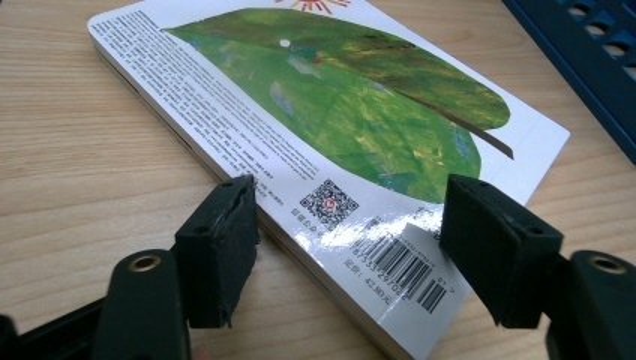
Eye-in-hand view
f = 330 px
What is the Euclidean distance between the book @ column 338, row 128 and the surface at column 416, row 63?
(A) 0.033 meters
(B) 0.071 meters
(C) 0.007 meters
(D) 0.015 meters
B
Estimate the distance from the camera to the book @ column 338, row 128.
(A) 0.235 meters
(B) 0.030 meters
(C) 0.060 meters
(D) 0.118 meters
D
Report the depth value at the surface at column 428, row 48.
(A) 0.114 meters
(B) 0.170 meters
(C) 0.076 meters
B
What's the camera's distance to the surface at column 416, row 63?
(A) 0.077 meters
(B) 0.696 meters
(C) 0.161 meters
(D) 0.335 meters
C
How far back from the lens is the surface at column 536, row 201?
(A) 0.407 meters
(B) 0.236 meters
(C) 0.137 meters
C
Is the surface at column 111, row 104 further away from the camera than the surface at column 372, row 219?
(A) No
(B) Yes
B
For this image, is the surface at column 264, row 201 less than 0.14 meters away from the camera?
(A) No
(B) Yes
B
